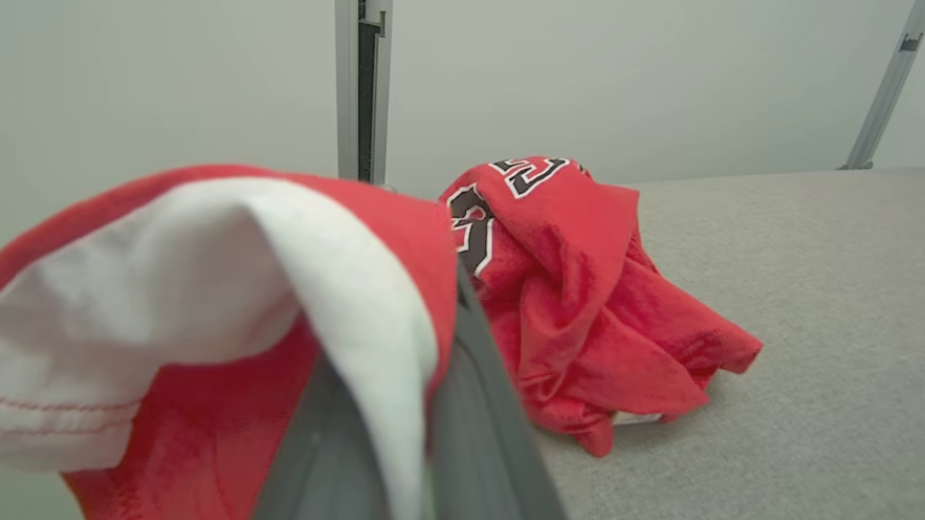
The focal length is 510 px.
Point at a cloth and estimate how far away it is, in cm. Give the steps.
Pixel: (615, 347)
Opposite edges: (472, 168), (675, 416)
Apparent size = √((675 − 472)² + (416 − 168)²) = 320 px
Actual size ≈ 16.5 cm
Depth = focal length × actual size / apparent size = 510 × 16.5 / 320 = 26.3 cm
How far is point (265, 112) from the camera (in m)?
0.697
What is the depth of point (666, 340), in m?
0.247
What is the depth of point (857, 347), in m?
0.320
